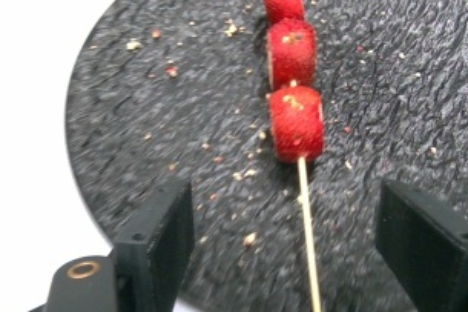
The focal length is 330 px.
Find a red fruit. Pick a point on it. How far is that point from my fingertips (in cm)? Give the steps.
Where the fingertips would meet: at (280, 203), depth ≈ 11.2 cm
Red fruit: at (296, 105), depth ≈ 13.3 cm
Forward = object depth - fingertip depth = 13.3 - 11.2 = 2.1 cm
Right of the fingertips ≈ 0.9 cm
Down from the fingertips ≈ -3.8 cm
Straight-line distance = √(forward² + right² + down²) = √(2.1² + 0.9² + (-3.8)²) = 4.4 cm
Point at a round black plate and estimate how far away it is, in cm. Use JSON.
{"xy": [430, 111], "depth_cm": 15.8}
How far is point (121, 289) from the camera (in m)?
0.067
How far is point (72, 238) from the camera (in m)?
0.144
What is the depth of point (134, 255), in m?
0.068
